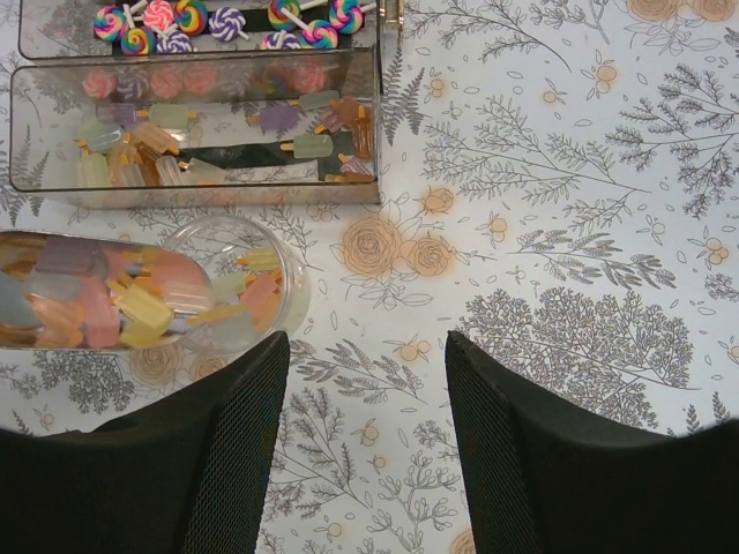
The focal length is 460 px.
From the camera, how far is pixel x=629, y=170, in centimeters? A rough figure will do. Spell it out.
thirty-one centimetres
Hey, which is nearer the camera, pixel x=64, y=255 or pixel x=181, y=144?
pixel x=64, y=255
Let me know whether pixel x=10, y=369 is farther from the camera than 80 centimetres.
no
